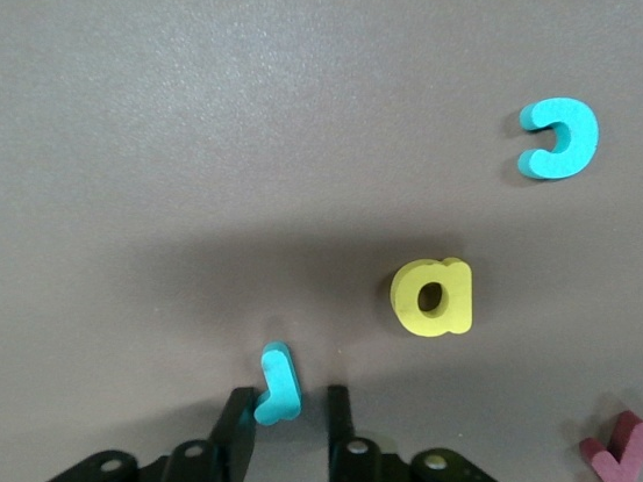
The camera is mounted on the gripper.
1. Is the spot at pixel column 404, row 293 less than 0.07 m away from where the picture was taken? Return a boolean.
false
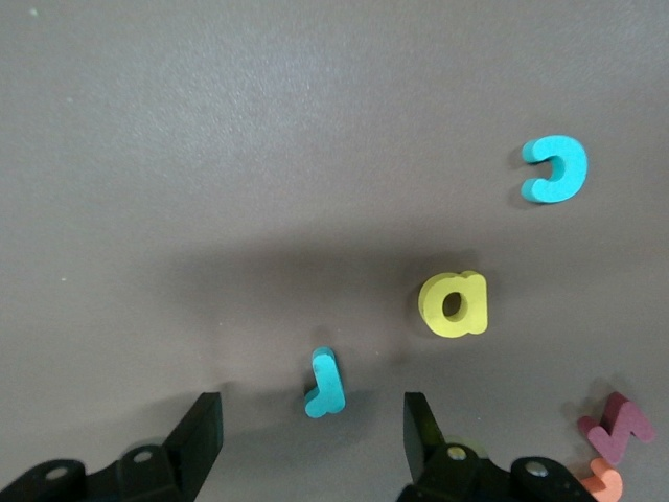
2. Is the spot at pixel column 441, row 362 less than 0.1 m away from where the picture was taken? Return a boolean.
false
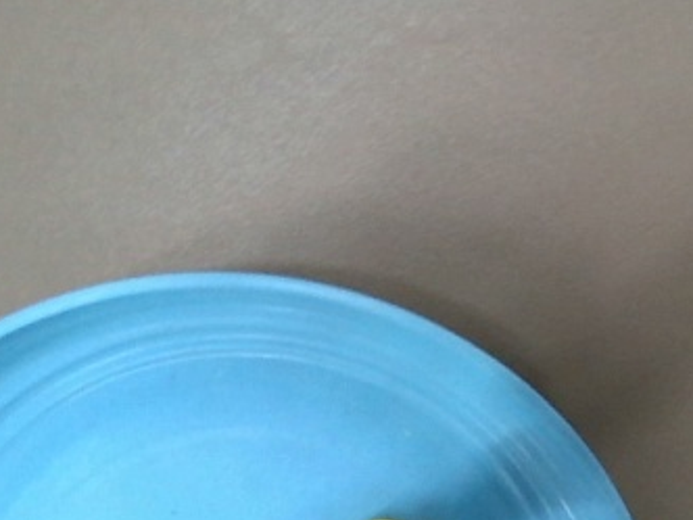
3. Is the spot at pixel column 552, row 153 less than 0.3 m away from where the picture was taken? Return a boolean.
true
